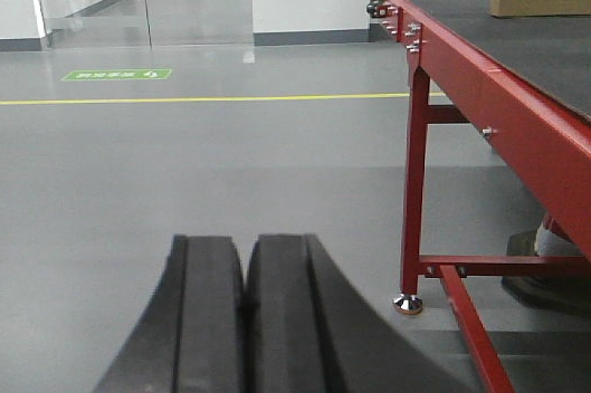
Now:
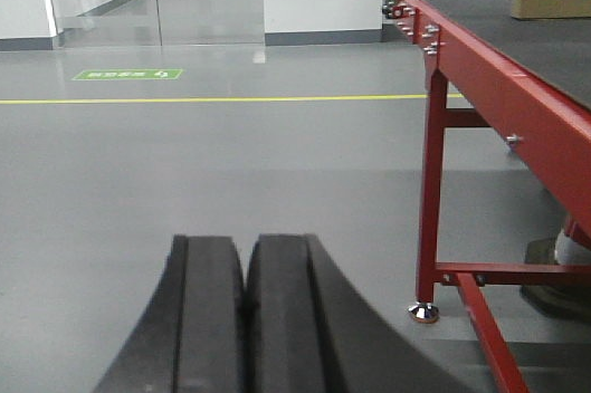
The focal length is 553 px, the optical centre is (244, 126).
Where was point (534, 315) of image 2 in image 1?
[516, 306]
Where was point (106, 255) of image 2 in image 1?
[97, 252]
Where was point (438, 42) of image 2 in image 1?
[420, 40]
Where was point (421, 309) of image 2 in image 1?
[406, 301]
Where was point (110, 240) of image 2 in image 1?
[100, 238]
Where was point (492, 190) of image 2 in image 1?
[476, 185]
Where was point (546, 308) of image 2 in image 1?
[527, 299]
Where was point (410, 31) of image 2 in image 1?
[394, 30]
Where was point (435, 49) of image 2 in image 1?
[417, 47]
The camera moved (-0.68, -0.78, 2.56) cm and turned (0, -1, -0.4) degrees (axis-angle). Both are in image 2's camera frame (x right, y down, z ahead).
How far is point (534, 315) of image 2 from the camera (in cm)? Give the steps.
Same point in image 1: (516, 306)
Lens distortion: small
Corrected for the turn = (516, 306) rotated by (0, 1, 0.4) degrees = (527, 310)
Parallax in x = 527 − 534 = -7 px, too small to triangulate
Depth ≈ 142.7 cm
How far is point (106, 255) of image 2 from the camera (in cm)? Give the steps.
Same point in image 1: (97, 252)
Lens distortion: small
Corrected for the turn = (97, 252) rotated by (0, 1, 0.4) degrees = (106, 250)
Parallax in y = 250 − 255 = -5 px, too small to triangulate
Depth ≈ 176.8 cm
